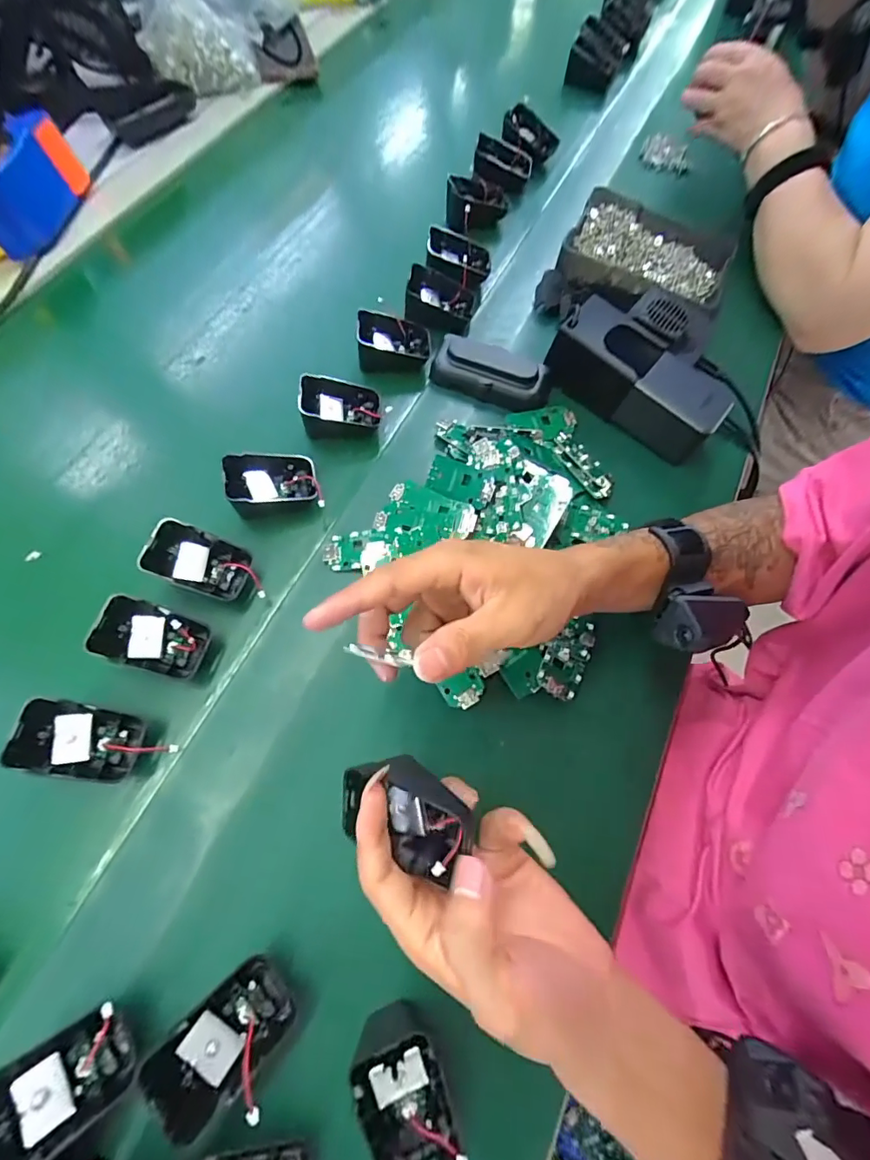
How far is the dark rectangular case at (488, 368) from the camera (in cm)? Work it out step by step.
Edges: (435, 356), (547, 394)
True size ≈ 10.9 cm
Size in pixels = sqrt((547 - 435)^2 + (394 - 356)^2) = 118 px
Focal length ≈ 480 px
Distance = focal length * true size / size in pixels = 480 * 10.9 / 118 = 44.3 cm
